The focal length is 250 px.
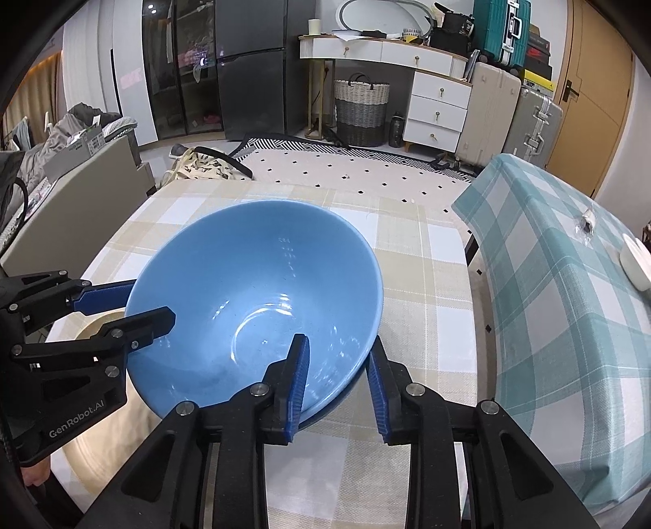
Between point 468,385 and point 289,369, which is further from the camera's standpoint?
point 468,385

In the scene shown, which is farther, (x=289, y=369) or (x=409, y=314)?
(x=409, y=314)

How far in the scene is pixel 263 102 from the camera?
48.65 inches

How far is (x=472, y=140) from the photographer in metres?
1.190

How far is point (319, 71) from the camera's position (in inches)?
50.56

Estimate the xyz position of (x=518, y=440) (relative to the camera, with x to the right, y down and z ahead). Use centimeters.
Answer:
(5.2, 4.6, 4.6)

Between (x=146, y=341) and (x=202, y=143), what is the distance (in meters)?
1.980

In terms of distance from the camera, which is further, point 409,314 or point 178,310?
point 409,314

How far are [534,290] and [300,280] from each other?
316 mm

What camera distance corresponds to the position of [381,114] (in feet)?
4.205

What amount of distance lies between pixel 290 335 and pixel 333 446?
0.331 feet

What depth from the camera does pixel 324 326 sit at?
184 mm

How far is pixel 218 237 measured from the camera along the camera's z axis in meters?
0.187

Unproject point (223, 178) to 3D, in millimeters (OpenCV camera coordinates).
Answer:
(-531, -478, 1003)

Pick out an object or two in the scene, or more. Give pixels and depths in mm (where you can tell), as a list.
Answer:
- large blue bowl (252,293): 210 mm
- beige plate (98,440)
- white dish (635,265)

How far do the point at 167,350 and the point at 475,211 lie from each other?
612 mm

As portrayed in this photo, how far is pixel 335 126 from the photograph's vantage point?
155.3cm

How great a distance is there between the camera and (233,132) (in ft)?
4.696
